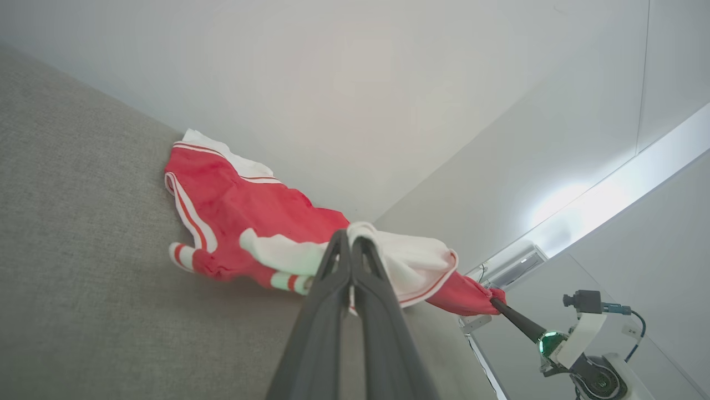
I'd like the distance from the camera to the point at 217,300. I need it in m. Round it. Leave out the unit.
0.22
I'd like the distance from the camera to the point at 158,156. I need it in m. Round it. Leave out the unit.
0.28
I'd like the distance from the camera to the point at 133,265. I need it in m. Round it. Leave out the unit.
0.19
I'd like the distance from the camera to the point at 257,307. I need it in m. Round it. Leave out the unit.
0.24
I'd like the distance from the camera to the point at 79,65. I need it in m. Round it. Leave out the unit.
0.36
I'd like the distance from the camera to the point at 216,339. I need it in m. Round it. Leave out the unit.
0.20
